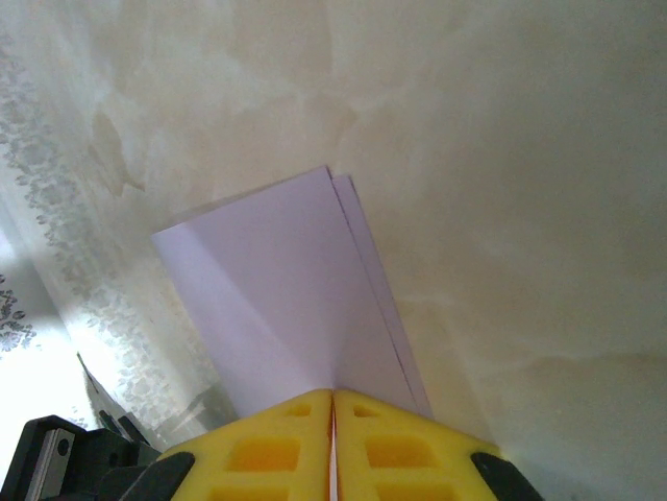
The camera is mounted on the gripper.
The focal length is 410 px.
How far does the layered paper at x=281, y=282 sit to either side of the jaws, in cm?
left by 1.2 centimetres
Along the approach direction, how far must the gripper still advance to reach the layered paper at x=281, y=282, in cm?
0.9 centimetres
What is the vertical displacement of the layered paper at x=281, y=282 from the gripper axis in the gripper frame?
A: down by 2.8 centimetres
B: up by 2.8 centimetres
B
